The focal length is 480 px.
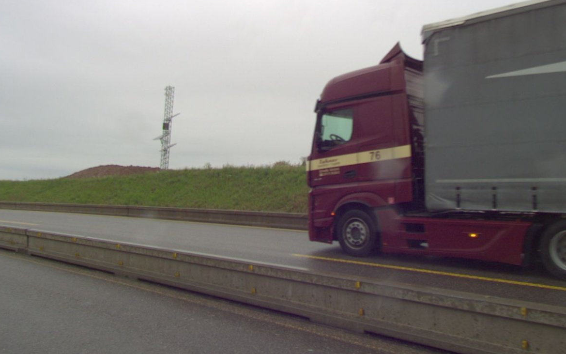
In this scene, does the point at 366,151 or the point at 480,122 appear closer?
the point at 480,122

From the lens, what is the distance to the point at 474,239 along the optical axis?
7.71 m

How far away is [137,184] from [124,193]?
169 cm

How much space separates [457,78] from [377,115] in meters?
1.64

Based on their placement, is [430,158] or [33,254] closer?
[430,158]

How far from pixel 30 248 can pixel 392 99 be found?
25.4 feet

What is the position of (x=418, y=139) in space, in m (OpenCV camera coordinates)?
(2.36, -0.64, 8.36)

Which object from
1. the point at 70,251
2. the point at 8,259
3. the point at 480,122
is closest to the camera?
the point at 480,122

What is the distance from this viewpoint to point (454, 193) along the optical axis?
26.0ft

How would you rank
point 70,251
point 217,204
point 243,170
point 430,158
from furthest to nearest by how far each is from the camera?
point 243,170, point 217,204, point 70,251, point 430,158

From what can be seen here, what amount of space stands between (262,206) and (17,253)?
15.4 meters

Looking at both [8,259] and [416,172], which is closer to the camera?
[416,172]

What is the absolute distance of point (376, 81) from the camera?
894 cm

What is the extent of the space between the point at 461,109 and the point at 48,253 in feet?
26.1

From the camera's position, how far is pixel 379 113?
8.53 m

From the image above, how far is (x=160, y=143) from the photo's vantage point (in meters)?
53.0

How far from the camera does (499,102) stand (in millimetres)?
8018

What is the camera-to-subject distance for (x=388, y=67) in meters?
8.94

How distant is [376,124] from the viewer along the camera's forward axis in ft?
29.5

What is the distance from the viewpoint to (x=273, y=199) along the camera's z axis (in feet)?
82.7

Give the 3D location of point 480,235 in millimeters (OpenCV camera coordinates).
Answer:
(3132, 897, 7611)

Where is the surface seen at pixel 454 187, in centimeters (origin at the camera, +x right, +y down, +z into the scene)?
(284, 17, 794)

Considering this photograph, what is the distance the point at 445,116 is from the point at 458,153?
25.1 inches
